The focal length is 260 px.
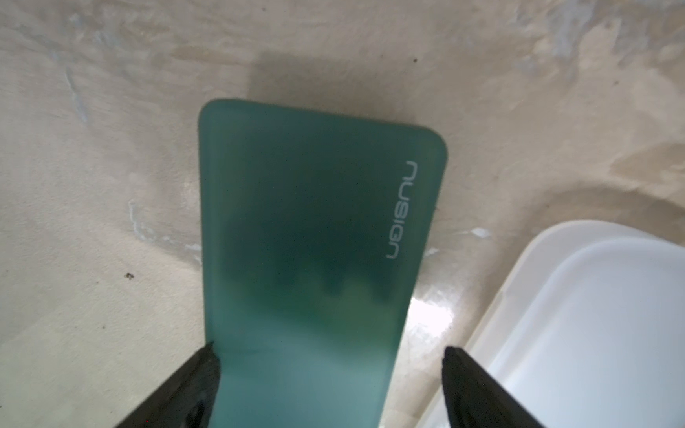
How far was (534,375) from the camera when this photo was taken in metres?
0.12

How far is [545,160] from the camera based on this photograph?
0.09 m

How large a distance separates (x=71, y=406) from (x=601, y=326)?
0.874 feet

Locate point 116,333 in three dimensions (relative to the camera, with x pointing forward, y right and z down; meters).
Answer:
(0.125, -0.111, 0.055)

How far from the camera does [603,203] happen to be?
0.308 feet

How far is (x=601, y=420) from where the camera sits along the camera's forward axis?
12.6 cm

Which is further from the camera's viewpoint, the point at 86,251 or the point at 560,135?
the point at 86,251

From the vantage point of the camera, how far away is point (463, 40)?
0.08m

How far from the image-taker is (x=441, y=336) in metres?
0.12

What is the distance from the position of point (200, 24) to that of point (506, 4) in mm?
92

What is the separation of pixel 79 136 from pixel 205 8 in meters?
0.07

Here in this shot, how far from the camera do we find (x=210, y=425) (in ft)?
0.33

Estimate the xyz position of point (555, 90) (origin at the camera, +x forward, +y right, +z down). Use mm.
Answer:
(83, 66, -36)

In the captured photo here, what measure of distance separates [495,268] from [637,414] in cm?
9.8

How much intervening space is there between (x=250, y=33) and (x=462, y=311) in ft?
0.41

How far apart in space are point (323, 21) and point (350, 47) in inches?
0.42

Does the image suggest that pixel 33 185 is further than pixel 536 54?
Yes

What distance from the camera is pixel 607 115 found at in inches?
3.35

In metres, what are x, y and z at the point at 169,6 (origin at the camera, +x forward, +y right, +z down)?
(0.080, -0.054, -0.061)

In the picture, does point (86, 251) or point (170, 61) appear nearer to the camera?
point (170, 61)

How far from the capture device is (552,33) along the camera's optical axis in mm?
79
